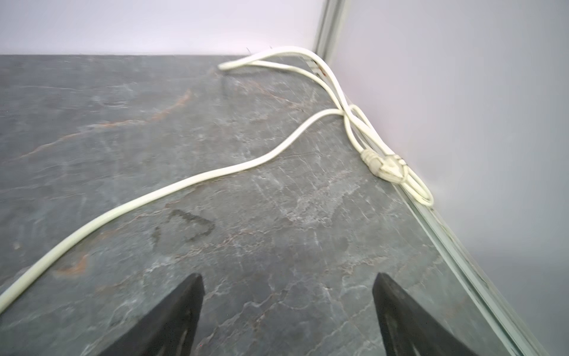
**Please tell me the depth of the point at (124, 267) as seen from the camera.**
0.152 m.

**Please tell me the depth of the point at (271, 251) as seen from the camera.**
0.177 m.

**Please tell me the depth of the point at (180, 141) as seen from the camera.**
0.233 m.

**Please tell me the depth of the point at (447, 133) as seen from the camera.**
0.228 m.

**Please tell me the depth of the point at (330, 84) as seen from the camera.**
0.356 m.

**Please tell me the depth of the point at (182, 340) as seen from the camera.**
0.082 m.

